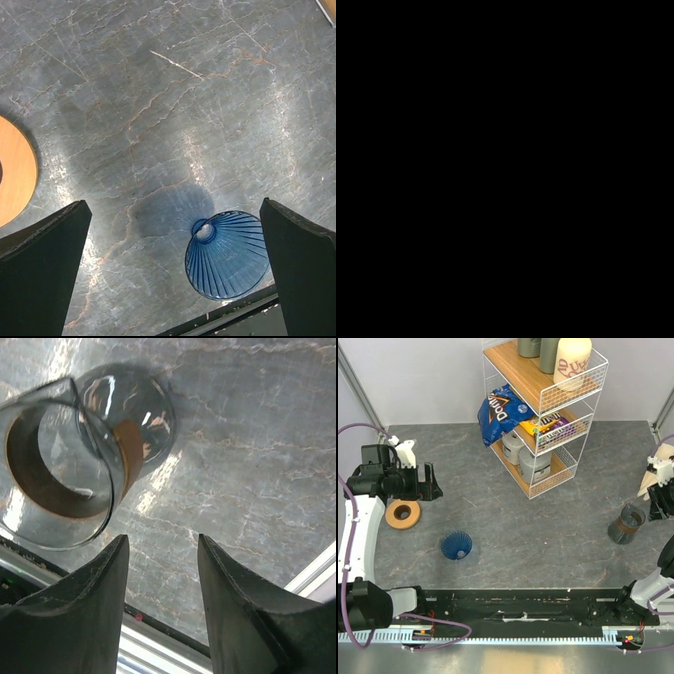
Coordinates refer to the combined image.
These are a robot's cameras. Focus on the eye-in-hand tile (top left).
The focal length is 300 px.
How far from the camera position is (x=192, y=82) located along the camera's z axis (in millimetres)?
347

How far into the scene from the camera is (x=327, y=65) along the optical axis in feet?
1.28

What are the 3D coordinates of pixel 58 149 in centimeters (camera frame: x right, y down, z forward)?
(-11.5, -1.9, 32.1)

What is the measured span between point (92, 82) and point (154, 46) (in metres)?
0.08

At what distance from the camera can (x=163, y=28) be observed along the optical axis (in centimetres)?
33.1

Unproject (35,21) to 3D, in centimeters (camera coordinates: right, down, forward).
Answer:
(-13.0, -14.4, 30.0)

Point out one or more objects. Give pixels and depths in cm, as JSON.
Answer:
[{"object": "dripper", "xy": [230, 256], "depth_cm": 34.7}]

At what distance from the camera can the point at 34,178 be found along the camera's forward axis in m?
0.30

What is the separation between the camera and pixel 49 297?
0.340 ft

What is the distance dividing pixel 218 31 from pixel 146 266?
0.947 ft

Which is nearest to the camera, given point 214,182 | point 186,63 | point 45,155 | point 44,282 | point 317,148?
point 44,282

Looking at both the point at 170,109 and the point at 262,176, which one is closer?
the point at 170,109

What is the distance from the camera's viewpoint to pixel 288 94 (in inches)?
14.97

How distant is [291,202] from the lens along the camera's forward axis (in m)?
0.41

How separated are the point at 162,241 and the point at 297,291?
0.27 m

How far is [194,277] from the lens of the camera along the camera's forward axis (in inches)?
11.98

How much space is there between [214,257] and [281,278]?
24.3cm

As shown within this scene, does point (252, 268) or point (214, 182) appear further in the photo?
point (214, 182)
